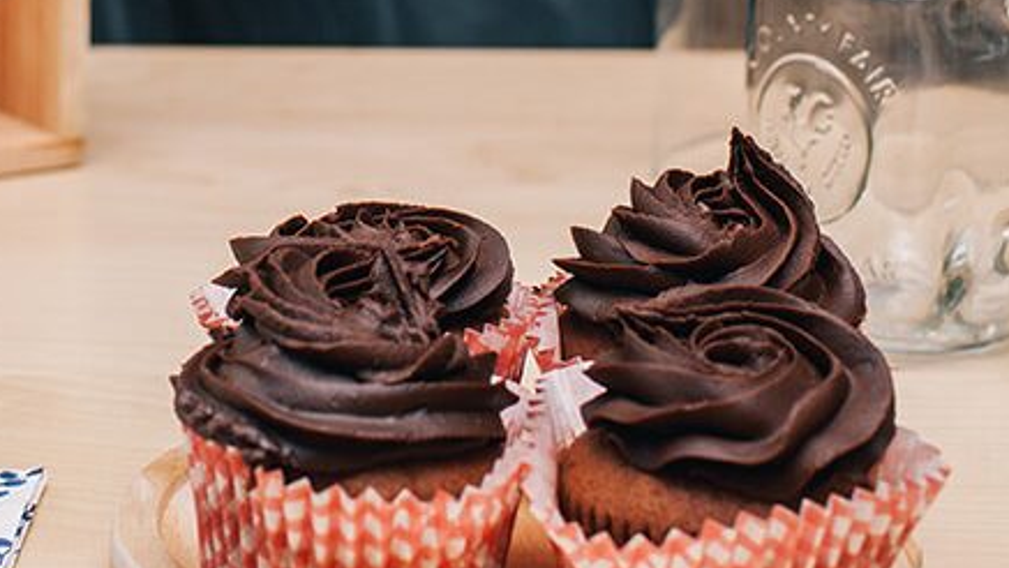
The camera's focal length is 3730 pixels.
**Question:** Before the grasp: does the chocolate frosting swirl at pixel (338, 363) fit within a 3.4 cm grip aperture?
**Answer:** No

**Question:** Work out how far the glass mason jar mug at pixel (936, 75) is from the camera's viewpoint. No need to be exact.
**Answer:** Approx. 99 cm

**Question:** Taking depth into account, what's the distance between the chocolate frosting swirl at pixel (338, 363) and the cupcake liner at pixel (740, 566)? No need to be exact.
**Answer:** Approx. 9 cm

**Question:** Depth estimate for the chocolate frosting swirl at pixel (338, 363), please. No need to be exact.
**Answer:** Approx. 75 cm

